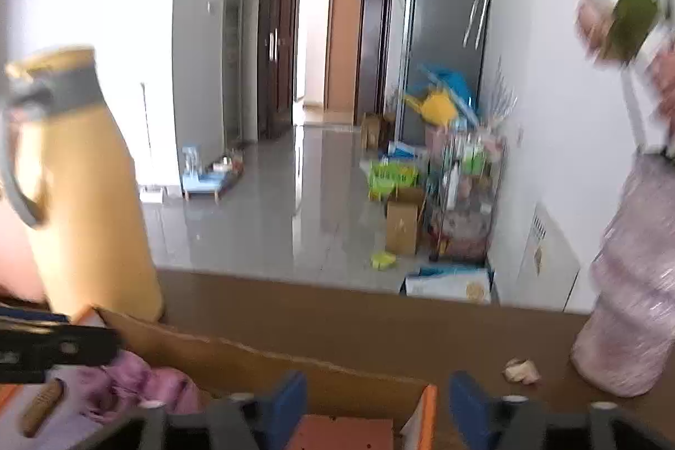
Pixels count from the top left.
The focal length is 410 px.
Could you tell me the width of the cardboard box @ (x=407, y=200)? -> 0.17 m
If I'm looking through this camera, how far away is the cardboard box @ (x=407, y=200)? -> 2.05 m
